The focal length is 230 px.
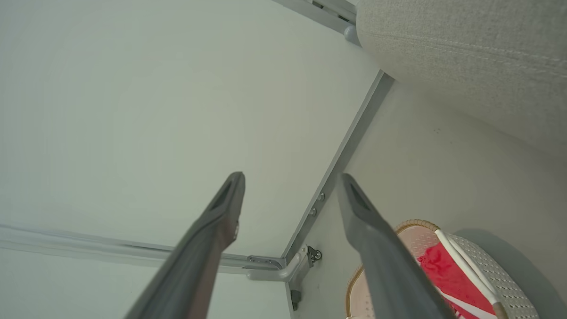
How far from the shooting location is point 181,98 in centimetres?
66.3

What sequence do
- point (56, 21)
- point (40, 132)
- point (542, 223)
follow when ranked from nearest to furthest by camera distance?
point (542, 223) < point (56, 21) < point (40, 132)

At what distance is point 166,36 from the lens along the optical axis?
58.2cm

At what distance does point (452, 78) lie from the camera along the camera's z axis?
225 mm

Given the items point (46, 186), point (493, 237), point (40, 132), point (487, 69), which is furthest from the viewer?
point (46, 186)

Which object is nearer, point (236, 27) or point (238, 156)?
point (236, 27)

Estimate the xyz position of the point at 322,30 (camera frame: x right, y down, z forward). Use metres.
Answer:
(0.107, -0.352, 0.629)

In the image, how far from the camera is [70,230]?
0.817m

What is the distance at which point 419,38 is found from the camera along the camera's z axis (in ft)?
0.807

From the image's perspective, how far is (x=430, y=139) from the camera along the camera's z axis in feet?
1.851

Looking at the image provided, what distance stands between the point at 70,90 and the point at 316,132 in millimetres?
715

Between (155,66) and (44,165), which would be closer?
(155,66)

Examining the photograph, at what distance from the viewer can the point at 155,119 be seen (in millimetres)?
680

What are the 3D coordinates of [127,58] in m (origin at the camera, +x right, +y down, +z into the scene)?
(-0.408, -0.265, 0.591)

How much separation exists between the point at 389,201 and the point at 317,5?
0.562 meters

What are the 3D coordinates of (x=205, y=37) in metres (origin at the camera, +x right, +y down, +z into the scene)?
(-0.202, -0.317, 0.599)

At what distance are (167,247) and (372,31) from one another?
3.244 feet

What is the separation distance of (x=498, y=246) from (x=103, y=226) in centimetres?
112.8

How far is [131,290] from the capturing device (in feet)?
2.346

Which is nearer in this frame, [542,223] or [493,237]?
[542,223]

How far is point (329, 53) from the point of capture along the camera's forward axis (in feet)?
2.169

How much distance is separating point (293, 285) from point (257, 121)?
743 mm

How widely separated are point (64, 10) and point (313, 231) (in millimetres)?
1053
